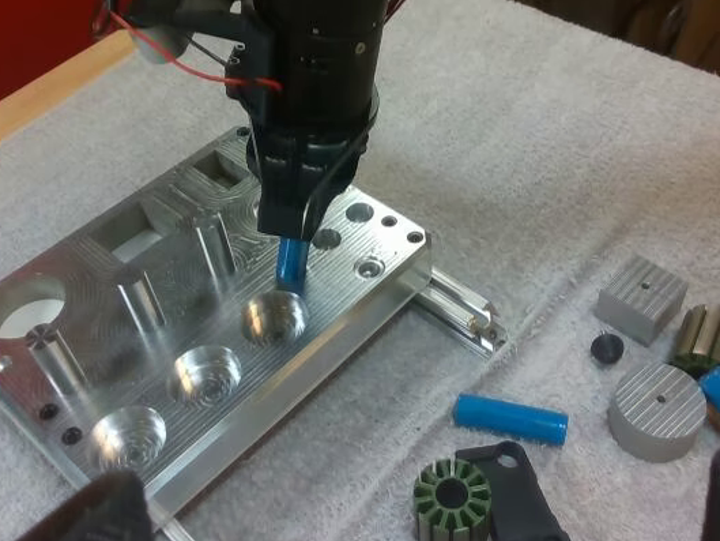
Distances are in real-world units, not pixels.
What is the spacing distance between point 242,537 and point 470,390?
15.3cm

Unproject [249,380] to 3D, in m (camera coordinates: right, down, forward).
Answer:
(-0.059, 0.059, 0.447)

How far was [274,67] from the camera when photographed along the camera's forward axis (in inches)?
14.24

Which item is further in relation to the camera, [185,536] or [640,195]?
[640,195]

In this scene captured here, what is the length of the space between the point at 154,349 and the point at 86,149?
0.877 ft

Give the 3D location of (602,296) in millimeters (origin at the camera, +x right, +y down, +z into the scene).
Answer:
(149, 16, 506)

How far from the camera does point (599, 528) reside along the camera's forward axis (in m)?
0.433

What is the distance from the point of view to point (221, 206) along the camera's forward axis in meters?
0.533

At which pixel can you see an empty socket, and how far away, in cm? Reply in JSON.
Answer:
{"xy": [272, 314], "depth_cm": 47.3}

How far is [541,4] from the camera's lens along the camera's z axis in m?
1.638

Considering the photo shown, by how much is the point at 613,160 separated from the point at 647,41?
71.3 centimetres

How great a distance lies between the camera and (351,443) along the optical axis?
1.560ft

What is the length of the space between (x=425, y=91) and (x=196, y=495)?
0.388 meters

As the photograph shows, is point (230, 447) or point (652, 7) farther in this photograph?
point (652, 7)

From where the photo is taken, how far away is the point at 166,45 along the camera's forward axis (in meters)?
0.369

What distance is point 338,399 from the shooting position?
49.5cm

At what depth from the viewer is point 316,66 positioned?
35.9 cm

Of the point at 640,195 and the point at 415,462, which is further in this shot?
the point at 640,195
